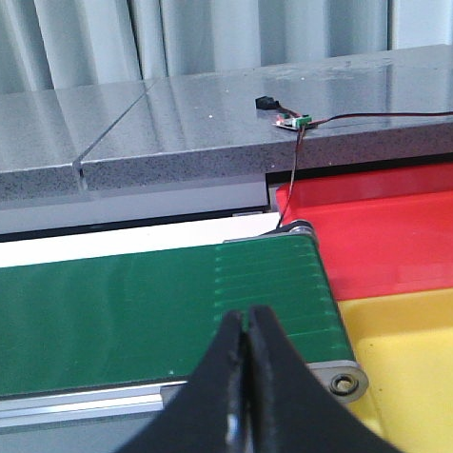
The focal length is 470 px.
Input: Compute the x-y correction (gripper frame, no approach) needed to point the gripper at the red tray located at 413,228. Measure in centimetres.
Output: Right: 18.3 cm; down: 12.4 cm
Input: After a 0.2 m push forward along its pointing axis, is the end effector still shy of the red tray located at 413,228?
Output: Yes
